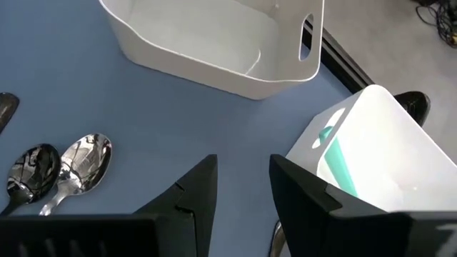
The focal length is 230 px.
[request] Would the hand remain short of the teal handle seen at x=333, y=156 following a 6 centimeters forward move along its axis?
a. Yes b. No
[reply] a
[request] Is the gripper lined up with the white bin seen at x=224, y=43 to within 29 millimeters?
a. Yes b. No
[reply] b
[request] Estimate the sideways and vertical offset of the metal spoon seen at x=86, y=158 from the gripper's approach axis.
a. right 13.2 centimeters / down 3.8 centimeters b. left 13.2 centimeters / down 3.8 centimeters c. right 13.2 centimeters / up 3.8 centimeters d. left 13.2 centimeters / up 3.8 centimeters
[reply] b
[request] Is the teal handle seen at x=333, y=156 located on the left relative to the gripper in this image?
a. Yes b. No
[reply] b
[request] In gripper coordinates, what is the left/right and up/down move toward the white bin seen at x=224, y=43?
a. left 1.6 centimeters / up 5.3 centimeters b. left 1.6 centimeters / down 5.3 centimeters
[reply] a
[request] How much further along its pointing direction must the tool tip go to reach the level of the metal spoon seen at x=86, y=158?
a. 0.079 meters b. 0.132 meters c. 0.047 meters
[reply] a
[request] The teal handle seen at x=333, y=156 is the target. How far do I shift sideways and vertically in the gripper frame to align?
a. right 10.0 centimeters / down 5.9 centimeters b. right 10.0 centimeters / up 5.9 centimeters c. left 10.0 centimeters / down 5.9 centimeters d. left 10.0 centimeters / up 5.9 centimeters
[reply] a
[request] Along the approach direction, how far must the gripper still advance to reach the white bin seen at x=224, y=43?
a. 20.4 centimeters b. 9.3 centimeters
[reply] a
